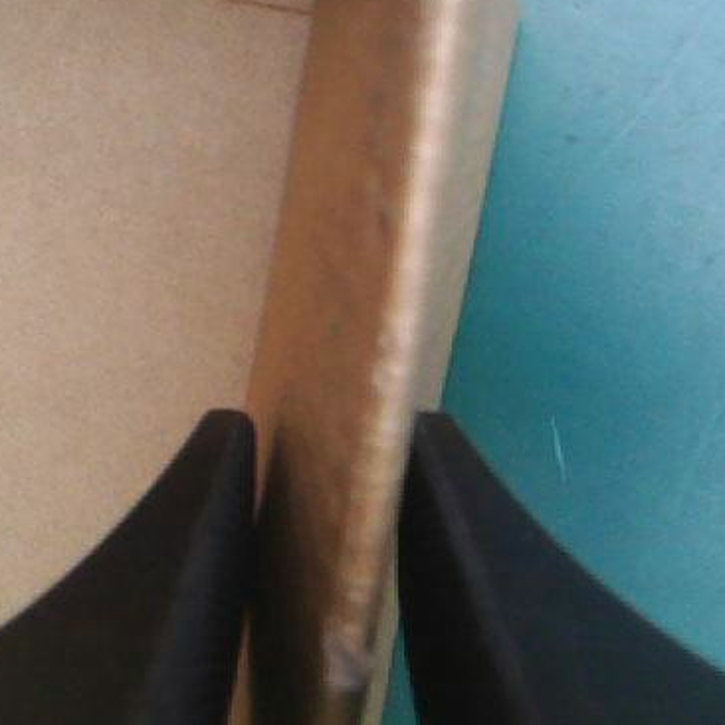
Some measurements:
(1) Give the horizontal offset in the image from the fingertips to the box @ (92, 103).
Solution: 1.8 inches to the left
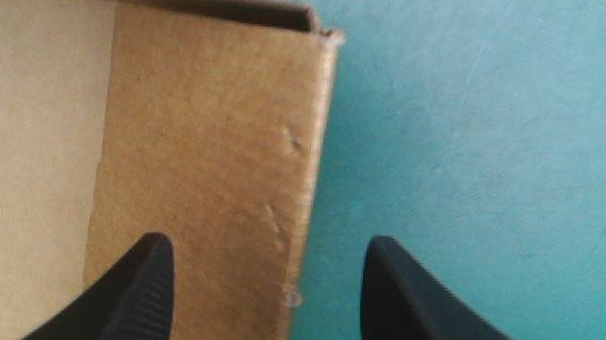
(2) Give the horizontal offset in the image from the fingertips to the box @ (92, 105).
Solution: 2.9 inches to the left
